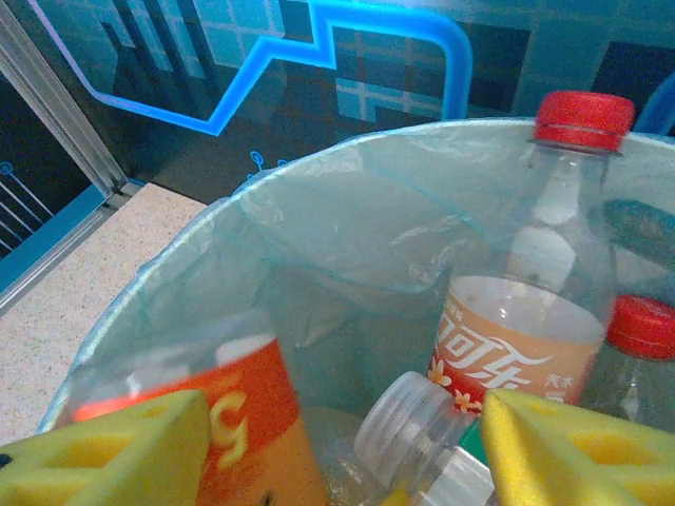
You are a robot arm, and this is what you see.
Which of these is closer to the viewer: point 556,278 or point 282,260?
point 556,278
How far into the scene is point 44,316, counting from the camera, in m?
0.508 m
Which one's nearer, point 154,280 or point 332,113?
point 154,280
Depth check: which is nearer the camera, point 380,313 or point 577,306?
point 577,306
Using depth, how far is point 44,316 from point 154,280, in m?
0.477 m
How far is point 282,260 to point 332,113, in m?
0.209 m
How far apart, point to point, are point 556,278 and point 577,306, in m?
0.012 m
